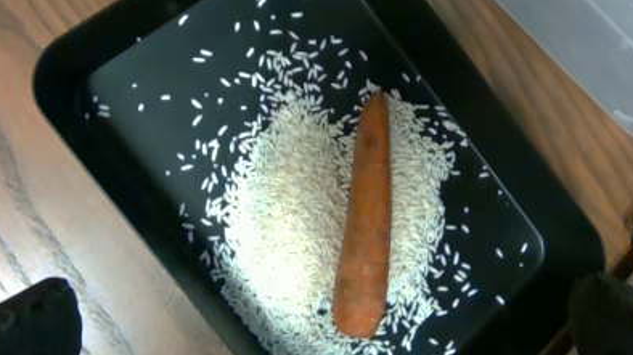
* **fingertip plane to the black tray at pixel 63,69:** 16.6 cm.
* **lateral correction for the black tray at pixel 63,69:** Left.
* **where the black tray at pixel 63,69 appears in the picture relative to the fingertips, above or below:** Above.
